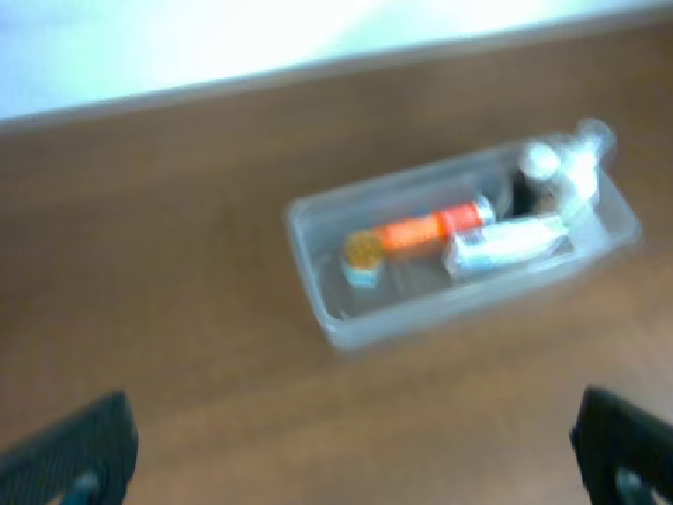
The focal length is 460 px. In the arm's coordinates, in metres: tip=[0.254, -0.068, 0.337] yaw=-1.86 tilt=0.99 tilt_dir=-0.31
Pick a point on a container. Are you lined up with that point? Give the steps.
Container: at (419, 296)
Where the gripper would land, going straight down: (340, 497)
Offset right in the picture ≈ 0.078 m
Offset up in the picture ≈ 0.192 m
Picture right, in the arm's axes = (cos(yaw), sin(yaw)) = (cos(-1.86), sin(-1.86)) = (-0.285, -0.958)
Picture up, in the arm's axes = (-sin(yaw), cos(yaw)) = (0.958, -0.285)
Move = offset right * picture right + offset up * picture up = 0.078 * (-0.285, -0.958) + 0.192 * (0.958, -0.285) = (0.162, -0.129) m
Goal = tip + move = (0.254, -0.068) + (0.162, -0.129) = (0.416, -0.197) m
Length of the move = sqrt(0.162^2 + (-0.129)^2) = 0.207 m
Lined up (within 0.02 m)? 0.207 >= 0.02, so no
